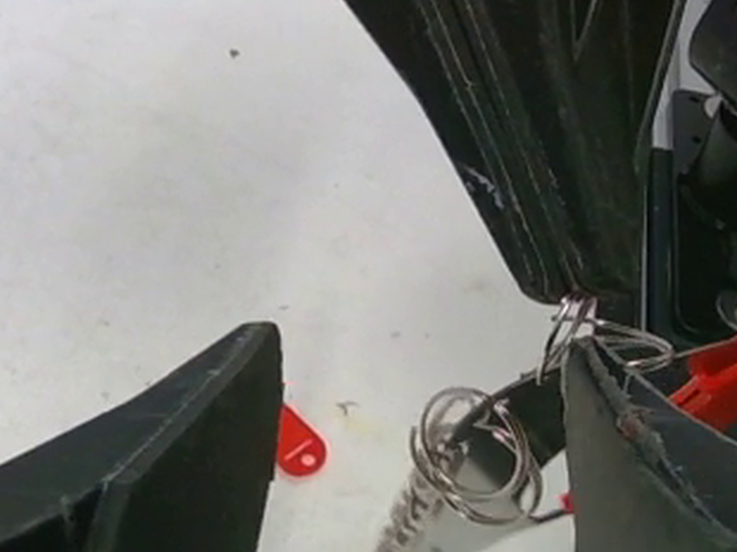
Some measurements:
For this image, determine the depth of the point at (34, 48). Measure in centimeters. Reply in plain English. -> From the lens, the point at (34, 48) is about 55.9 centimeters away.
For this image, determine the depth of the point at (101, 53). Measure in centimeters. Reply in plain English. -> From the lens, the point at (101, 53) is about 56.3 centimeters away.
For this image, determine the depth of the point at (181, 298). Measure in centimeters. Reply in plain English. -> From the lens, the point at (181, 298) is about 44.8 centimeters away.
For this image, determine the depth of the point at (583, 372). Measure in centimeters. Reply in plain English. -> From the lens, the point at (583, 372) is about 12.3 centimeters away.
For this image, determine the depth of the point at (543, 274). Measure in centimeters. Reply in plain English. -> From the lens, the point at (543, 274) is about 15.2 centimeters away.
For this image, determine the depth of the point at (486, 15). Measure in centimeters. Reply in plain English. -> From the lens, the point at (486, 15) is about 13.3 centimeters away.
